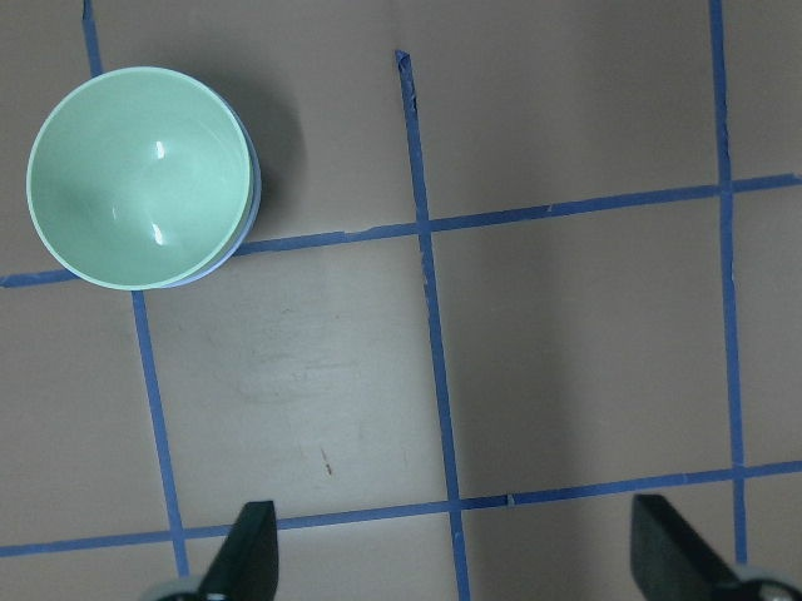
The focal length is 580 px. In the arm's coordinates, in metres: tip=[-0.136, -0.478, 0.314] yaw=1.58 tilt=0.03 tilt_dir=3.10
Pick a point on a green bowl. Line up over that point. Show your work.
Green bowl: at (137, 175)
Where the gripper would land: (422, 339)
Offset right in the picture: about -0.218 m
Offset up in the picture: about 0.134 m
Picture right, in the arm's axes = (cos(yaw), sin(yaw)) = (cos(1.58), sin(1.58)) = (-0.009, 1.000)
Picture up, in the arm's axes = (-sin(yaw), cos(yaw)) = (-1.000, -0.009)
Move = offset right * picture right + offset up * picture up = -0.218 * (-0.009, 1.000) + 0.134 * (-1.000, -0.009) = (-0.132, -0.219) m
New position = tip + move = (-0.136, -0.478) + (-0.132, -0.219) = (-0.268, -0.697) m
Length of the move = sqrt((-0.132)^2 + (-0.219)^2) = 0.256 m
Lined up already (within 0.02 m)? 0.256 >= 0.02, so no
